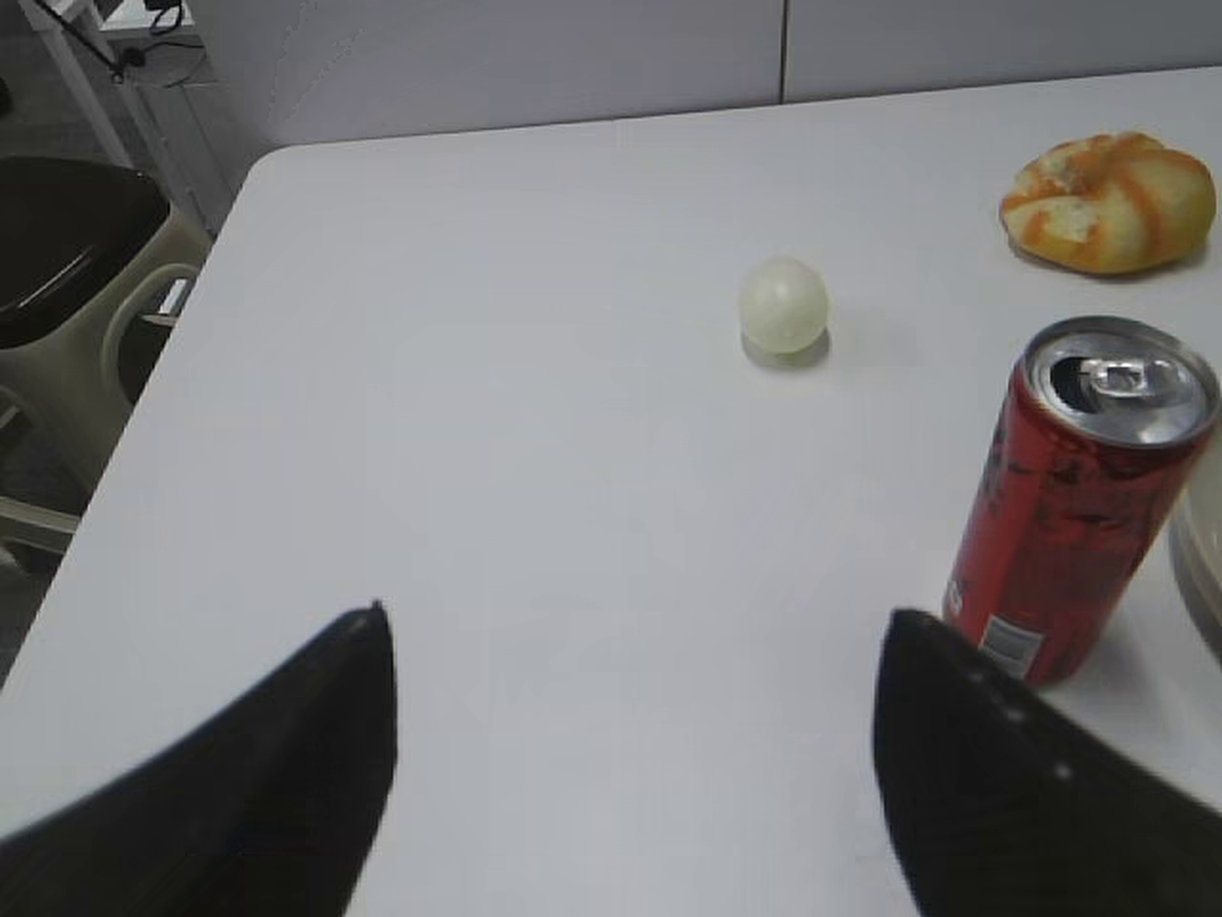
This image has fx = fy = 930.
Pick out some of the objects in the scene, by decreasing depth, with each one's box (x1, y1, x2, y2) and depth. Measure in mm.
1. black stool: [0, 157, 210, 552], 1150 mm
2. white ball: [739, 258, 831, 355], 470 mm
3. red soda can: [943, 317, 1218, 686], 273 mm

